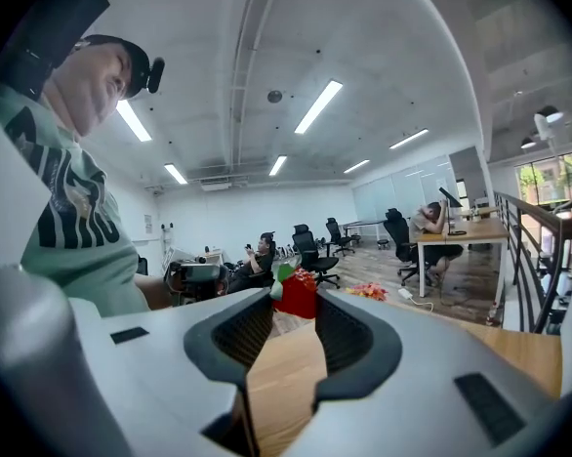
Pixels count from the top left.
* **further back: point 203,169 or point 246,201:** Point 246,201
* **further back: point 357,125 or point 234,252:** Point 234,252
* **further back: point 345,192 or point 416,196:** Point 345,192
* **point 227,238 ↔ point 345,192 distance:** 17.4 feet
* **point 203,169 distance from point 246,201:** 6.0 feet
